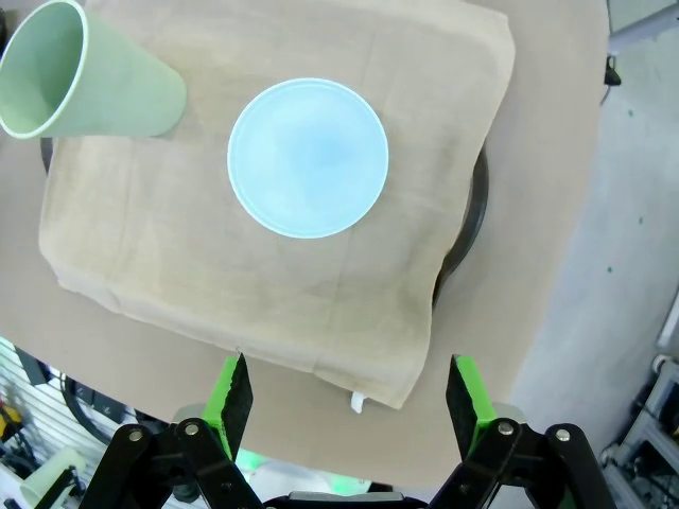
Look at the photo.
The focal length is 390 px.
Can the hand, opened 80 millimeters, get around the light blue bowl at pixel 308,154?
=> No.
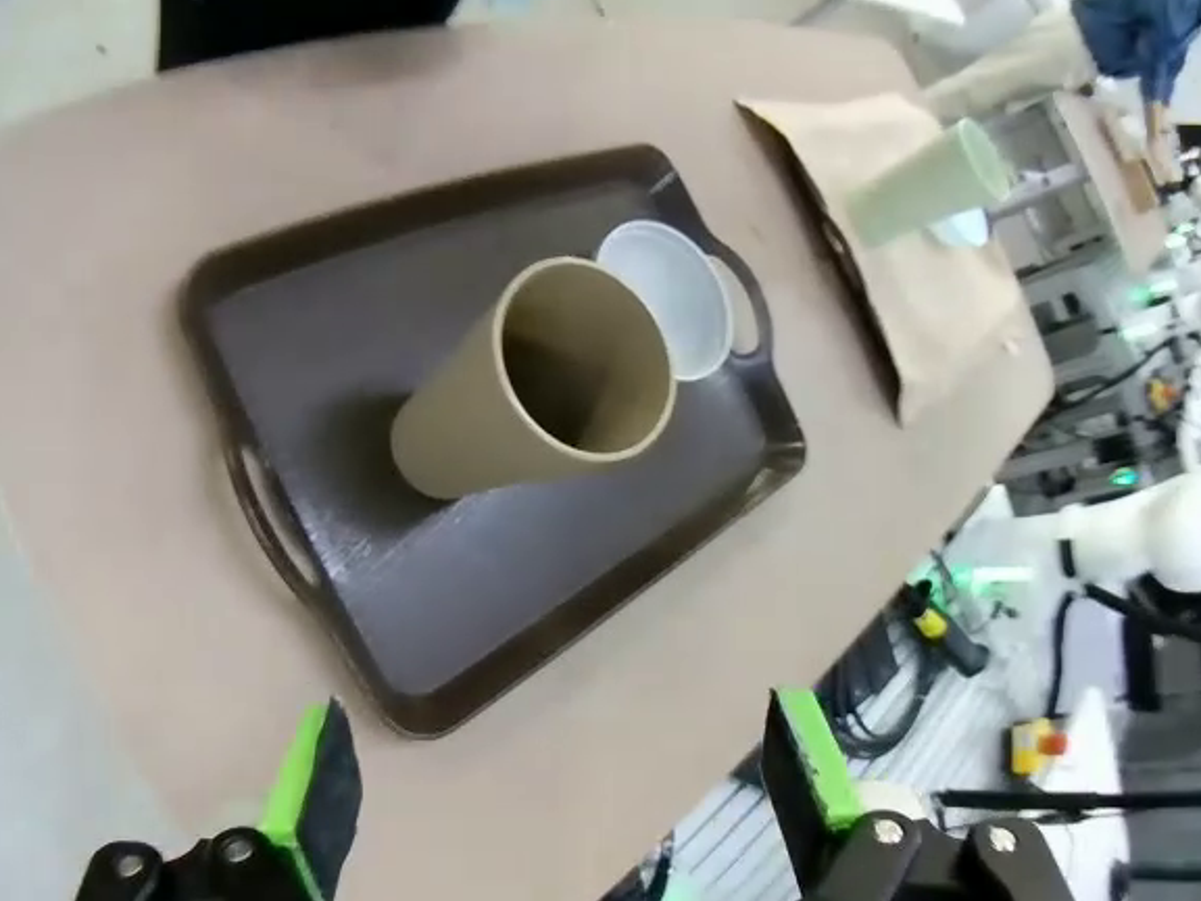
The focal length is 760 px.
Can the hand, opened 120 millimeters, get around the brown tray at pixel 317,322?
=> No.
